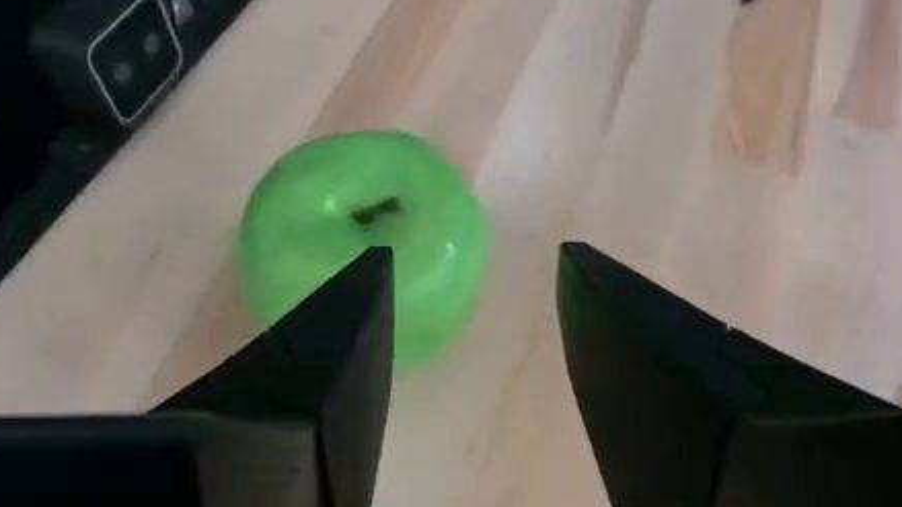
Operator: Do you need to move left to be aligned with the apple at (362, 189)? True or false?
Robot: true
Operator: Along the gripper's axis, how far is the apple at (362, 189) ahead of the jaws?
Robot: 86 mm.
